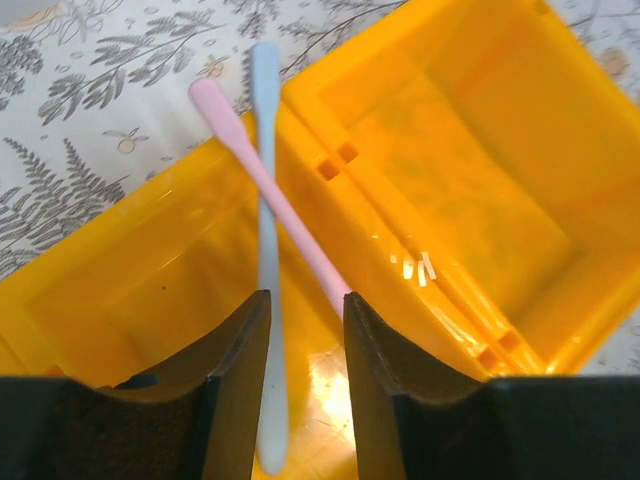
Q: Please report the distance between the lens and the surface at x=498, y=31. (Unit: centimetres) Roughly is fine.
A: 20 cm
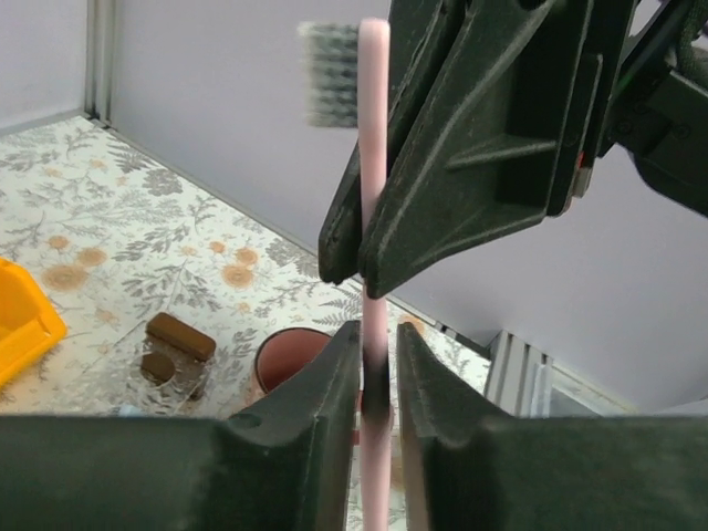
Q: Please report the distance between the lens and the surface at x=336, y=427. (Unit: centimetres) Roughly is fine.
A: 8 cm
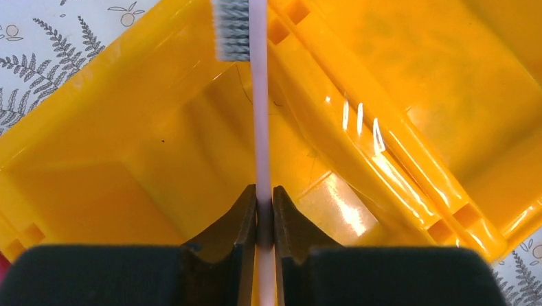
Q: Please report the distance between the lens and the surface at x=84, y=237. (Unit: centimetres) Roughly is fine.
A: 12 cm
